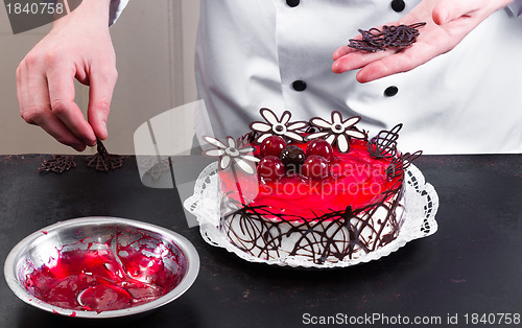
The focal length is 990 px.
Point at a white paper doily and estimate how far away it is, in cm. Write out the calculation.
Location: (407, 233)
Endpoints: (186, 208), (434, 218)
Span in pixels = √((434 − 186)² + (218 − 208)²) = 248 px
Real span ≈ 31.7 cm
Depth = focal length × real span ÷ span in pixels = 990 × 31.7 ÷ 248 = 126.5 cm
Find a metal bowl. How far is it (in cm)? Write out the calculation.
Location: (86, 238)
Endpoints: (6, 259), (198, 257)
Span in pixels = √((198 − 6)² + (259 − 257)²) = 192 px
Real span ≈ 21.9 cm
Depth = focal length × real span ÷ span in pixels = 990 × 21.9 ÷ 192 = 112.9 cm
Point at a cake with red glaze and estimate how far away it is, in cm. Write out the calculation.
Location: (311, 188)
Endpoints: (221, 186), (401, 190)
Span in pixels = √((401 − 221)² + (190 − 186)²) = 180 px
Real span ≈ 21.6 cm
Depth = focal length × real span ÷ span in pixels = 990 × 21.6 ÷ 180 = 118.8 cm
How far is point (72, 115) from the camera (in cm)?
117.7
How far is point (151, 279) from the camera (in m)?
1.135
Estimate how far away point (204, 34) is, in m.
1.589
